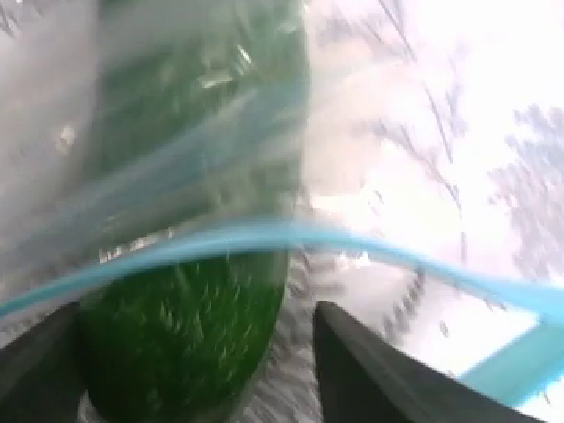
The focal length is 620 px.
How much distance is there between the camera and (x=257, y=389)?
15.6 centimetres

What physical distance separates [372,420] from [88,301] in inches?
2.73

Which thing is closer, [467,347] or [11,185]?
[11,185]

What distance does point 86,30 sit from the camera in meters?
0.15

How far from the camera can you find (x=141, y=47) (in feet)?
0.47

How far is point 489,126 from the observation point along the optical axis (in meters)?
0.17

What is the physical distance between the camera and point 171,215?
5.83 inches

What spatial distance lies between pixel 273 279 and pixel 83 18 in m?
0.08

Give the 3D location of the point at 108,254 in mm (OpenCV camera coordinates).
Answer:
(-42, 11, 147)

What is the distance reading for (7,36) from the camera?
0.471 feet

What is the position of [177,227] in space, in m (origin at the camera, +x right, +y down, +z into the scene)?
(-0.025, 0.004, 0.148)

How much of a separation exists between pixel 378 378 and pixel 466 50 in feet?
0.32

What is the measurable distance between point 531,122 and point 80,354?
0.13m

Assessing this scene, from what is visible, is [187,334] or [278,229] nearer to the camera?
[187,334]

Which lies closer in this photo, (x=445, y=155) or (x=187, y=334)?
(x=187, y=334)

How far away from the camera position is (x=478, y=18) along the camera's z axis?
164mm

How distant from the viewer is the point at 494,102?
165mm

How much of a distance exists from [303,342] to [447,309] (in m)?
0.04

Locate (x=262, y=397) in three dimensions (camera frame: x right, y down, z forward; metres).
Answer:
(-0.005, 0.047, 0.156)

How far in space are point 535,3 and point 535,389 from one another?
9.9cm

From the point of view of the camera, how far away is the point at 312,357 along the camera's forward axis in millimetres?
158
